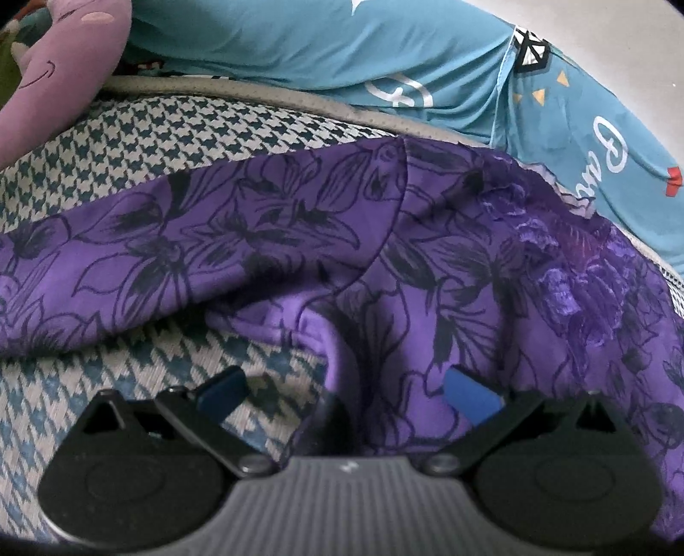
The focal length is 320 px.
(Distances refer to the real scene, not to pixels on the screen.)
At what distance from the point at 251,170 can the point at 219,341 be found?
12.3 cm

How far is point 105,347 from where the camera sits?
13.4 centimetres

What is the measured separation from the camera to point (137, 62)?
262 mm

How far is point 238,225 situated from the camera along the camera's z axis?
18.2 centimetres

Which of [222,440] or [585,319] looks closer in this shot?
[222,440]

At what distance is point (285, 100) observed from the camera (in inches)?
11.28

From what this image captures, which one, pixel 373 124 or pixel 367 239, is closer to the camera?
pixel 367 239

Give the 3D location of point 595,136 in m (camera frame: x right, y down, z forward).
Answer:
(0.314, -0.202, 0.277)

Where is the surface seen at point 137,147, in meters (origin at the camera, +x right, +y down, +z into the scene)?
(-0.185, -0.129, 0.212)

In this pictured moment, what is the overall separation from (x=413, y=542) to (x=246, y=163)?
23.0cm

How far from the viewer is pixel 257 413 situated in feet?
0.463

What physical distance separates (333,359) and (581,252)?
27.4 cm

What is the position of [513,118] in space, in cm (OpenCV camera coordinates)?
(18.7, -20.0, 28.7)

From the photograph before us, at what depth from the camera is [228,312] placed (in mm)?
150

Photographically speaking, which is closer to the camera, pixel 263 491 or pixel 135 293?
pixel 263 491

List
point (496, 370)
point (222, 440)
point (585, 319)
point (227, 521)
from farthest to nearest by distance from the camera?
point (585, 319) > point (496, 370) > point (222, 440) > point (227, 521)

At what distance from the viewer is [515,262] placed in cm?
21.0

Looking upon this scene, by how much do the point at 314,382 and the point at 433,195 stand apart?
0.503ft

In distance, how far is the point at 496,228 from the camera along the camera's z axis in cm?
22.1

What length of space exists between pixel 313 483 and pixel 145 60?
47.5cm

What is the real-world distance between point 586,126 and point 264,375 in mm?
438

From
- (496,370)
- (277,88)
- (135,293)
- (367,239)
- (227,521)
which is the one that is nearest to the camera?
(227,521)

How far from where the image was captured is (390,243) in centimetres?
19.3
